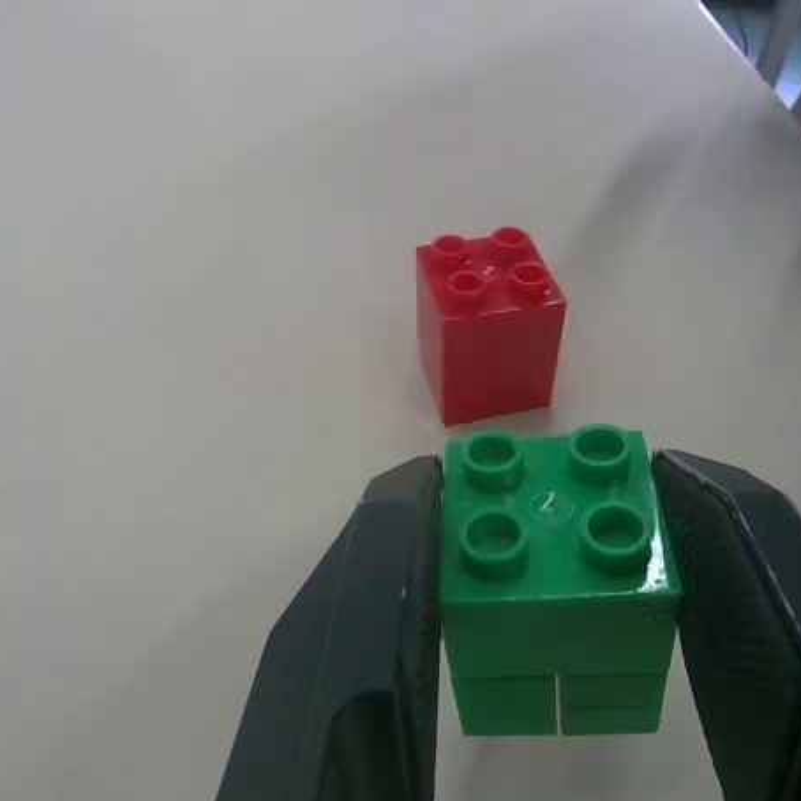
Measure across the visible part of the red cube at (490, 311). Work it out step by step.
Actual span ≈ 4.7 cm
Edge pixels: (481, 238), (503, 414)
Apparent span = sqrt((503 - 481)^2 + (414 - 238)^2) = 177 px
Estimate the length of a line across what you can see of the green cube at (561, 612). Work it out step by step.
Actual span ≈ 4.4 cm
Edge pixels: (561, 434), (561, 733)
Apparent span = 733 - 434 = 299 px
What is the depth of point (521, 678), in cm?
9.7
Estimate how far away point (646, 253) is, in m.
0.237
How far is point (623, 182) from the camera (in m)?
0.268
